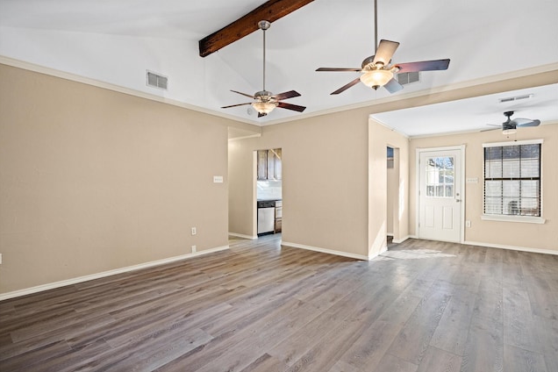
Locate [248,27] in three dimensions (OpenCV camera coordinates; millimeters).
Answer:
(-429, -2242, 3918)

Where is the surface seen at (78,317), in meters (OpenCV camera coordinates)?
(-1.95, 1.28, 2.68)

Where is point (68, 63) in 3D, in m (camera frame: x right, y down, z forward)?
(-2.65, -1.55, 3.49)

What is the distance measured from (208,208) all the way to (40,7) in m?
3.43

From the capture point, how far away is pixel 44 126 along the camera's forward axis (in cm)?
331

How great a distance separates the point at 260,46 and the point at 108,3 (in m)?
2.33

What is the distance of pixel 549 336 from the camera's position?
93.3 inches

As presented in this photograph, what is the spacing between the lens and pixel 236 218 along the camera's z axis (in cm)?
687

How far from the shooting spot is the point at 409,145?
22.0 ft

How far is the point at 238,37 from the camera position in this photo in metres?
4.11

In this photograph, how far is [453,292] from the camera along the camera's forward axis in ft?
10.9

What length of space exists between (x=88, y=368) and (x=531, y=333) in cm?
357

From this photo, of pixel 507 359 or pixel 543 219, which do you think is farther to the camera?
pixel 543 219

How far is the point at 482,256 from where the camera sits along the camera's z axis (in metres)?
4.98

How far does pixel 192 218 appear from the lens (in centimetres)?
490

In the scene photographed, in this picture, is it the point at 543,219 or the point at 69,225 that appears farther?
the point at 543,219

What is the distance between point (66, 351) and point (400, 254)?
4861 millimetres

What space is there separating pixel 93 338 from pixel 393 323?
265 centimetres

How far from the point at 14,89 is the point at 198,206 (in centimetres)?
284

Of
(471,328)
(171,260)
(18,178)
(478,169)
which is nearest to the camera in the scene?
(471,328)

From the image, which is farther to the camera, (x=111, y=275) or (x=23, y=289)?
(x=111, y=275)

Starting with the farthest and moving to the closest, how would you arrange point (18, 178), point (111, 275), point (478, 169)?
1. point (478, 169)
2. point (111, 275)
3. point (18, 178)

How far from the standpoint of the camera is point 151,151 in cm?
433
